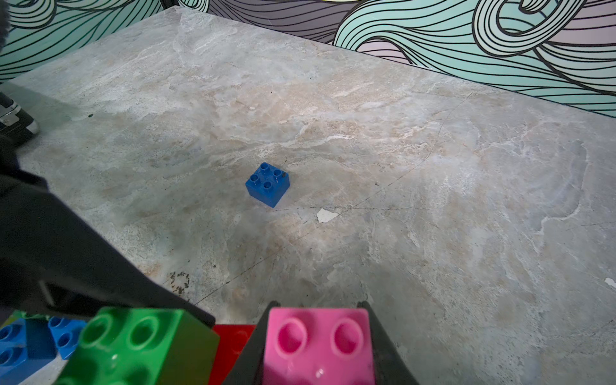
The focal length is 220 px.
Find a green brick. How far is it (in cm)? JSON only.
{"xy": [138, 346], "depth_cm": 6.7}
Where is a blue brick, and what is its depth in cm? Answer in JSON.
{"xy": [268, 183], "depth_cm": 21.4}
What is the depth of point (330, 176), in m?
0.247
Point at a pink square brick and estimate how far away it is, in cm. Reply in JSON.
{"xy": [317, 342], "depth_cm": 6.4}
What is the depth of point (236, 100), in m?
0.323
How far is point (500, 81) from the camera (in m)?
0.355
